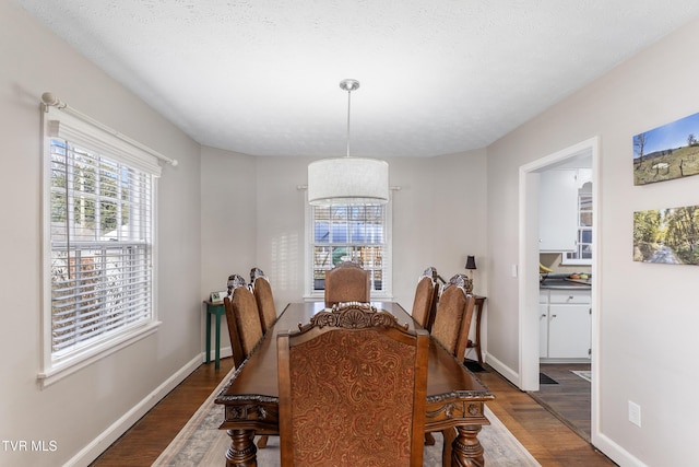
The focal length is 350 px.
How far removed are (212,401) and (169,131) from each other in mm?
2536

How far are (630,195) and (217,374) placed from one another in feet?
12.8

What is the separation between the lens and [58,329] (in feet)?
6.54

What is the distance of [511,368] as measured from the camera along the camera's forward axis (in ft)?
11.9

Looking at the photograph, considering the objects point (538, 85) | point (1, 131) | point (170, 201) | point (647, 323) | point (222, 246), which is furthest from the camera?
point (222, 246)

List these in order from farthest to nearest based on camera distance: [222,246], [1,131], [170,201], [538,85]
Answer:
[222,246] > [170,201] > [538,85] > [1,131]

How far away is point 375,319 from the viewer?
1174mm

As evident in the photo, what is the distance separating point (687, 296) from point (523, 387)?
1.88m

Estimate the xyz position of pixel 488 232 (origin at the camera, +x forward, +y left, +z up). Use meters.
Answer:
(4.30, -1.70, 0.01)

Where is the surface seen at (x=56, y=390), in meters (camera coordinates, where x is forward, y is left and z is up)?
(1.96, 1.63, -0.88)

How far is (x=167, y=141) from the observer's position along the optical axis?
11.1 ft

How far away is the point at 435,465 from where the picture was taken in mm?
2229

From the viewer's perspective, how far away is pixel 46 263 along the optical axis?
1.88 metres

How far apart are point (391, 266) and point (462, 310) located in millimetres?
2734

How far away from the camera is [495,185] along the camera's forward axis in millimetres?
4109

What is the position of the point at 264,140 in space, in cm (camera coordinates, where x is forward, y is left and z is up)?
(398, 96, 105)

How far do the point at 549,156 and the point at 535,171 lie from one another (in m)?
0.36

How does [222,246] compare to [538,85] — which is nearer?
[538,85]

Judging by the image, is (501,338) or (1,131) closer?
(1,131)

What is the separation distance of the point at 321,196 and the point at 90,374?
1.87m

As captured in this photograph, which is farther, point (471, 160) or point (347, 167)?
point (471, 160)

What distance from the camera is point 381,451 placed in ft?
4.10

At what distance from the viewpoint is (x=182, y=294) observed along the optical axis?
3695mm
